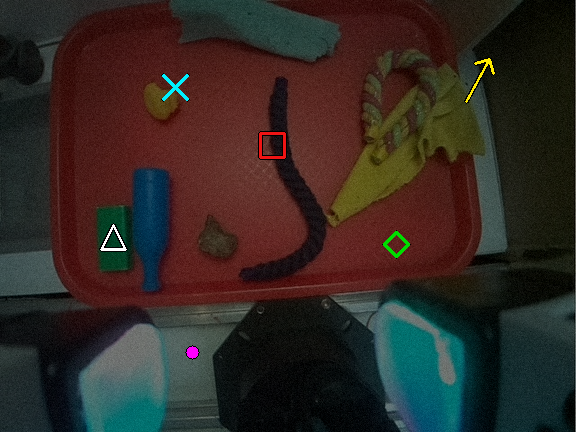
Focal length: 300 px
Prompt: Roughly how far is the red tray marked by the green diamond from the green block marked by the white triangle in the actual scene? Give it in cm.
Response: Best guess: 26.3cm.

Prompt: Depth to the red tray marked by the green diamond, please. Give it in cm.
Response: About 27.8cm.

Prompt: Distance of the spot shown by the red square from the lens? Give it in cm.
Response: Approximately 28.0cm.

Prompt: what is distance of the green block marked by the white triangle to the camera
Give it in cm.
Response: 26.9cm, roughly.

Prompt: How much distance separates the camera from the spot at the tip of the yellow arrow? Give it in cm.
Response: I'd say 27.7cm.

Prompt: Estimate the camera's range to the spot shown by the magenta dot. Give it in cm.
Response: Estimated at 27.4cm.

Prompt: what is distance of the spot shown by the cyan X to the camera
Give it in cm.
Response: Roughly 28.6cm.

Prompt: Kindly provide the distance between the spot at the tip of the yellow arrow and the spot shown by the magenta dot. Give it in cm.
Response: approx 41.0cm

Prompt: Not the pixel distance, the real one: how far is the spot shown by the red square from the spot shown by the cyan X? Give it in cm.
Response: 11.3cm

